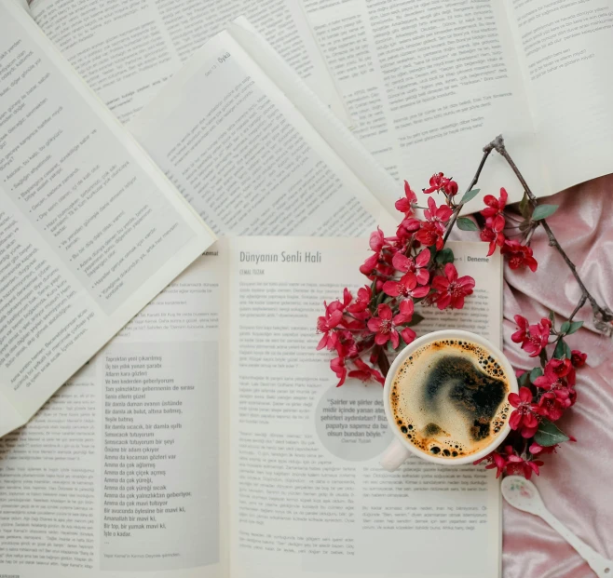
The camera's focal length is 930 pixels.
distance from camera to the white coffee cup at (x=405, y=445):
55.9 centimeters
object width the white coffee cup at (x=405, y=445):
8.0 centimeters
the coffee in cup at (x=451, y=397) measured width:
7.4 centimeters
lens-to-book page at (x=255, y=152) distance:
61.2 centimeters
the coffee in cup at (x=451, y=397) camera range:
56.7 centimeters
